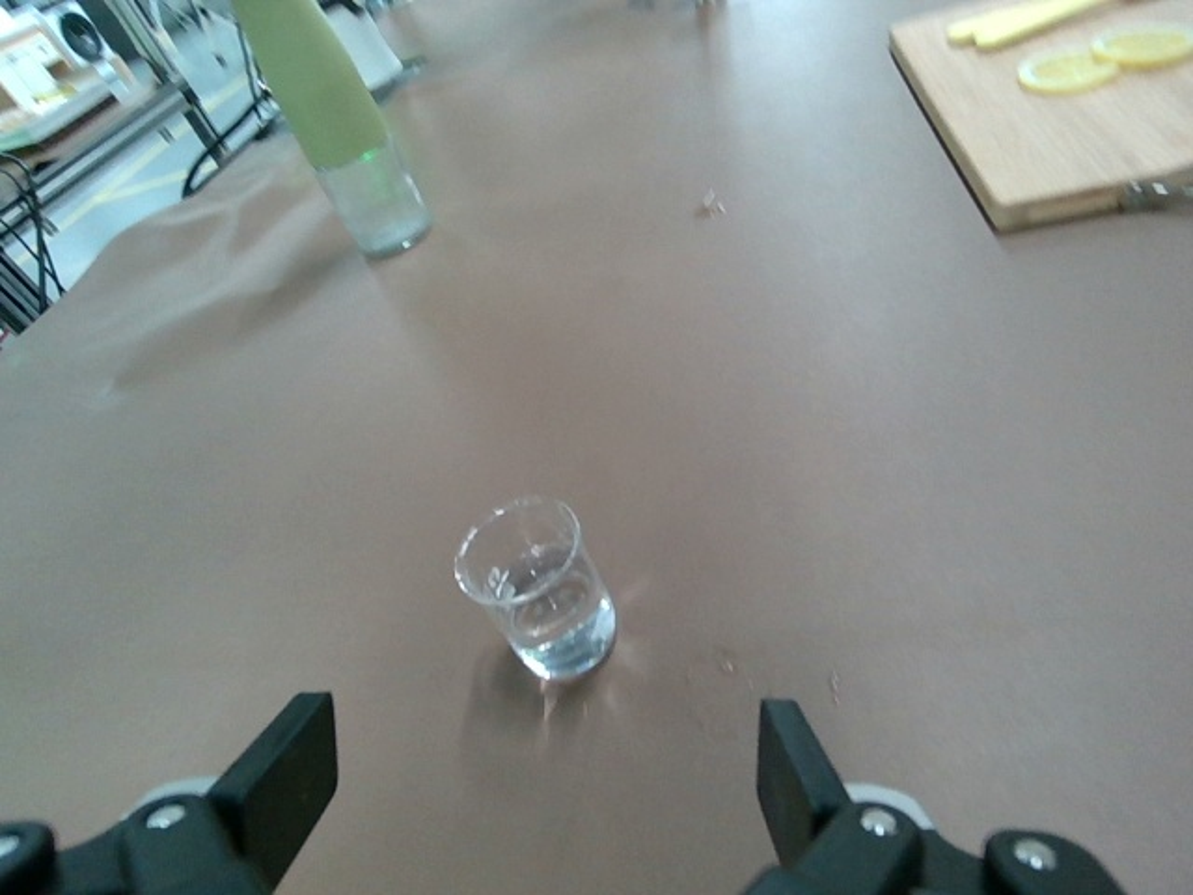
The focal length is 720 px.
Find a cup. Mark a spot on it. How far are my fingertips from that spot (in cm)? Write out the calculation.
Where the fingertips would meet: at (553, 713), depth ≈ 16.4 cm
Cup: at (548, 616), depth ≈ 26.4 cm
Ahead = object depth - fingertip depth = 26.4 - 16.4 = 10.0 cm
Right of the fingertips ≈ -0.8 cm
Down from the fingertips ≈ 0.1 cm
Distance = √(ahead² + right² + down²) = √(10.0² + (-0.8)² + 0.1²) = 10.0 cm
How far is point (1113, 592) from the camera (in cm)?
25.1
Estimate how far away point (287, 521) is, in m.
0.414
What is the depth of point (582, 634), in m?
0.279
